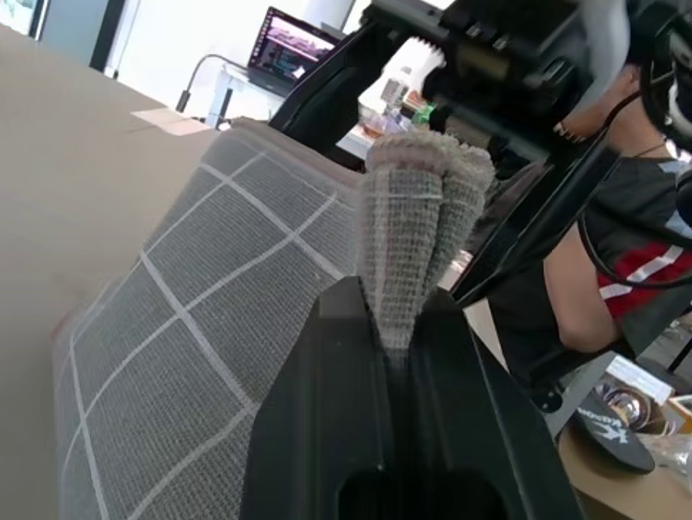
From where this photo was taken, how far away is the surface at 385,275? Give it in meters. ~0.072 m
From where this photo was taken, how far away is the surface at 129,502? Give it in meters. ~0.136 m
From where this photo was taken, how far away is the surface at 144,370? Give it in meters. ~0.160 m
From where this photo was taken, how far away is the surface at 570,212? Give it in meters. ~0.169 m
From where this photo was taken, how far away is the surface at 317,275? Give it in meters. ~0.146 m
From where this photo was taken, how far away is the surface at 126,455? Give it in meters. ~0.146 m
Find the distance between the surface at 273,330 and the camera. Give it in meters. ~0.140 m
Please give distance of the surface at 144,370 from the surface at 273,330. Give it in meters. ~0.046 m
